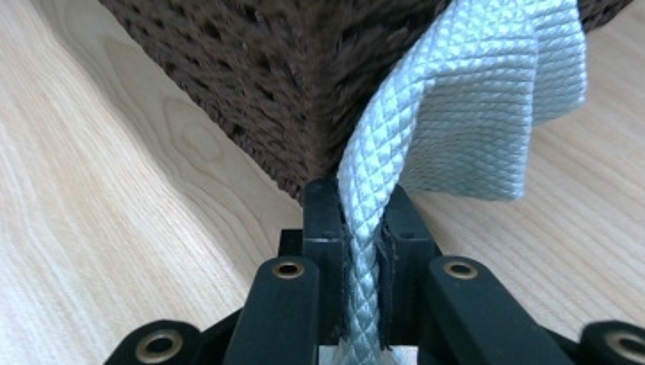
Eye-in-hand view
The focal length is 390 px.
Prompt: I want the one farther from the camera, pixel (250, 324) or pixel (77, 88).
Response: Pixel (77, 88).

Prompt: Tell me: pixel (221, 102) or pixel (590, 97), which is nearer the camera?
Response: Pixel (221, 102).

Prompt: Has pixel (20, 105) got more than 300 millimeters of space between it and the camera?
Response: No.

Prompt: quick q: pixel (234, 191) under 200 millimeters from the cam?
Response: Yes.

